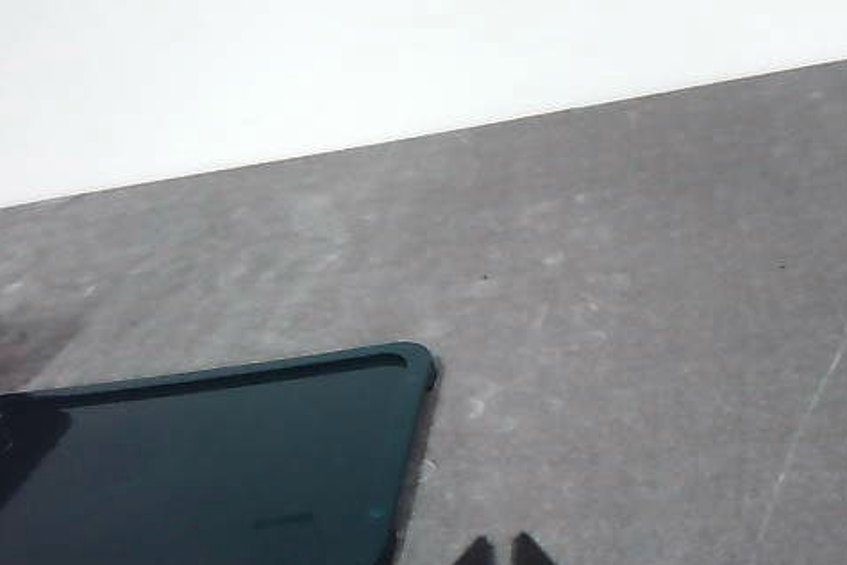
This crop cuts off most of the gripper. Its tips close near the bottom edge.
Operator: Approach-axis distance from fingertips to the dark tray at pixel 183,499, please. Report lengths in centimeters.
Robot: Looks like 19.3 centimeters.
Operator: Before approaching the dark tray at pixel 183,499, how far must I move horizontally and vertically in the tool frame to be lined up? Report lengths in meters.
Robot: The gripper should go 0.133 meters left and 0.102 meters down.
